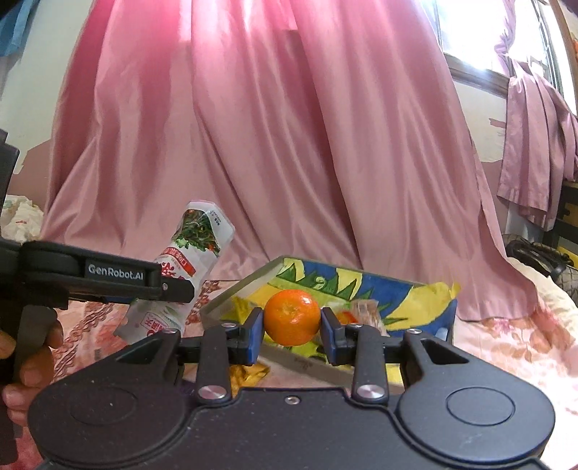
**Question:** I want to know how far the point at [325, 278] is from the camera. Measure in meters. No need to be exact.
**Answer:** Somewhere near 0.53 m.

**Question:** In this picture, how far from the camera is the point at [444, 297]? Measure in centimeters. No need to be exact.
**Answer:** About 41 cm from the camera.

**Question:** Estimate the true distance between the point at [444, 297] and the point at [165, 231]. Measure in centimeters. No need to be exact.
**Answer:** 62 cm or so.

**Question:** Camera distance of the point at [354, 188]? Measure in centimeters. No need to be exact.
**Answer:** Its depth is about 52 cm.

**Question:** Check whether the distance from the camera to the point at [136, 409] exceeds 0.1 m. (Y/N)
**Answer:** N

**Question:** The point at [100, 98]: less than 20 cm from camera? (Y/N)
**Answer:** N

